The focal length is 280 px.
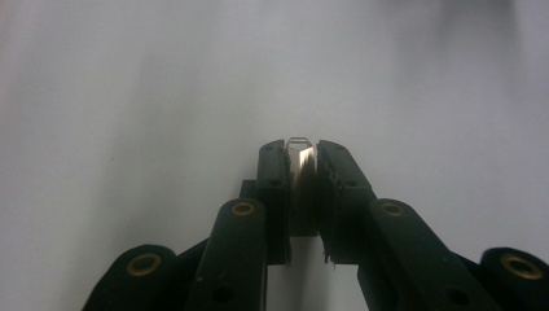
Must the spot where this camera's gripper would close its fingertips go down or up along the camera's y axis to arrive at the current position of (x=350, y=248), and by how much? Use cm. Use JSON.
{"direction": "down", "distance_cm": 1.7}

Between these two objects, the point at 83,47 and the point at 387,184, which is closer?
the point at 387,184

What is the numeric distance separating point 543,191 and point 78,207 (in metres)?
0.20

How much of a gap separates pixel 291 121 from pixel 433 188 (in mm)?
68

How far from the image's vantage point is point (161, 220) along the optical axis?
0.381 feet

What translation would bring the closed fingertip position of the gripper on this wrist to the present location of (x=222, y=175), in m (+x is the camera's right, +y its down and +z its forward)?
(-0.032, 0.001, 0.009)

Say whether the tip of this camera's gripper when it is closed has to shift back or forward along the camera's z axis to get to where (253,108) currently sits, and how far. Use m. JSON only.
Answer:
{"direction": "forward", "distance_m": 0.019}

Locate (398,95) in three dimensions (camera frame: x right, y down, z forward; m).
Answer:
(0.059, -0.029, 0.134)

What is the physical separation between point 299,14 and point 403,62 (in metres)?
0.06

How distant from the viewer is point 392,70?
13.9 centimetres

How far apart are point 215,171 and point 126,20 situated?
0.10 meters

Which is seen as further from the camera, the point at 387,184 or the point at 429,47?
the point at 429,47

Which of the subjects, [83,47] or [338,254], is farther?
[83,47]

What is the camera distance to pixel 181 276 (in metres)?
0.06

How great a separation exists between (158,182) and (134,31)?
8.3cm

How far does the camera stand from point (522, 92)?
135mm

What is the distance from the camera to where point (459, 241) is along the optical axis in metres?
0.11

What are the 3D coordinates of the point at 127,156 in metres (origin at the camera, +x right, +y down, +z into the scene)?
(-0.066, 0.000, 0.125)

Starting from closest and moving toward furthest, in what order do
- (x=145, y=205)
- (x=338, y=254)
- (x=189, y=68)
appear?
1. (x=338, y=254)
2. (x=145, y=205)
3. (x=189, y=68)

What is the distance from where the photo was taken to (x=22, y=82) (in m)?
0.14

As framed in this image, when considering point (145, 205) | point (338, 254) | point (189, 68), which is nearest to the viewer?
point (338, 254)

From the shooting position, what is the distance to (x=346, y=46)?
143 mm

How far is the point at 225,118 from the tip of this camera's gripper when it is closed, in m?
0.04

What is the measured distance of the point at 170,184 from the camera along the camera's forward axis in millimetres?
121

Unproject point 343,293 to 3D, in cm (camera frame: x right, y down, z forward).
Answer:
(2.7, 5.3, 10.8)

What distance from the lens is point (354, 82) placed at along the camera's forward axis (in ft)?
0.45

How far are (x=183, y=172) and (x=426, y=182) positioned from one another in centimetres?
10.6
